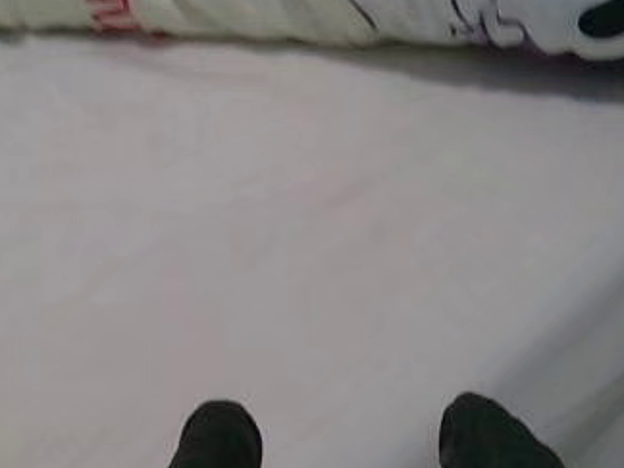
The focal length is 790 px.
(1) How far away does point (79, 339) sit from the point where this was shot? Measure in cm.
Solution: 24.9 centimetres.
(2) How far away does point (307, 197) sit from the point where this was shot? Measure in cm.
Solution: 28.3 centimetres.
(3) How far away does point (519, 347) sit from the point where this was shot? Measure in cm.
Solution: 24.2 centimetres.
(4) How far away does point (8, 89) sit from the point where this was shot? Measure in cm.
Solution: 34.1 centimetres.
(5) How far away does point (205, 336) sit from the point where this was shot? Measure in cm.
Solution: 24.6 centimetres.
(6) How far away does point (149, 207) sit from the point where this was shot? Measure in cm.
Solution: 28.7 centimetres.
